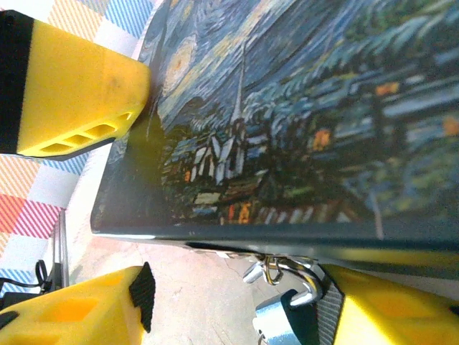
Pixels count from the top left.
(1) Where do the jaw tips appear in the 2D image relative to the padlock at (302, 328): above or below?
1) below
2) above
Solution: 2
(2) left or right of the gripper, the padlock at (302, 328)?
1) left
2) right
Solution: 2
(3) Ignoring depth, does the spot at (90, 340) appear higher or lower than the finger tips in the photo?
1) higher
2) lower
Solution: 2
